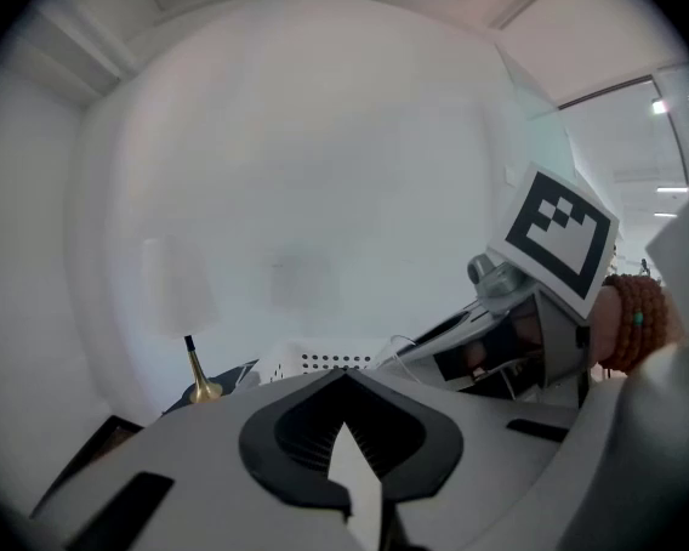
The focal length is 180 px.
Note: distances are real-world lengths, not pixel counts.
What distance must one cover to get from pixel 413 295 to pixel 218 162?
2.663ft

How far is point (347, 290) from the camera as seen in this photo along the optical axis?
602mm

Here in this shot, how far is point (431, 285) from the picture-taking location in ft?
2.165

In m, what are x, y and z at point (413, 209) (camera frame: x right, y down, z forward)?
(0.240, -0.232, 0.600)

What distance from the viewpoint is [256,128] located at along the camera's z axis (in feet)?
1.534

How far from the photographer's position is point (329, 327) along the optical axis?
60.9 centimetres

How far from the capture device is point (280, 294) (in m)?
0.564

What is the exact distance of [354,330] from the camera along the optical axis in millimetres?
628

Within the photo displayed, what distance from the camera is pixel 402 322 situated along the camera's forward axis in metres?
0.660

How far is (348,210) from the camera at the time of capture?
0.563 metres

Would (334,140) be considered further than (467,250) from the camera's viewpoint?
No

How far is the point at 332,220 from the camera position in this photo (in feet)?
1.835

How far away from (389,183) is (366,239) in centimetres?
21.0

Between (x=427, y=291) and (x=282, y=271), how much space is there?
1.730 feet

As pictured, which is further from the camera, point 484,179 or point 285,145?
point 484,179

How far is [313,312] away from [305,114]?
26.20 inches

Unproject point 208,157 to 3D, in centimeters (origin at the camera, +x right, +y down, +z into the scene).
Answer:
(-44.5, -39.0, 45.5)

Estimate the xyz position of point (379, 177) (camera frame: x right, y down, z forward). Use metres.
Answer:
(0.115, -0.326, 0.563)

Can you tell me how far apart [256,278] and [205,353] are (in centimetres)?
36.1

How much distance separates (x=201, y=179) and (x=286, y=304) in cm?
50.2
